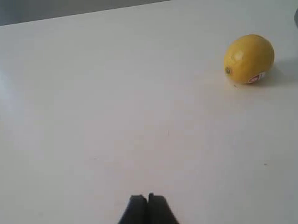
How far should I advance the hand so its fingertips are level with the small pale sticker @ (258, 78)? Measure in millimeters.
283
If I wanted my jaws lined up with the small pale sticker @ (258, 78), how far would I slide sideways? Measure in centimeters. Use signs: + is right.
14.1
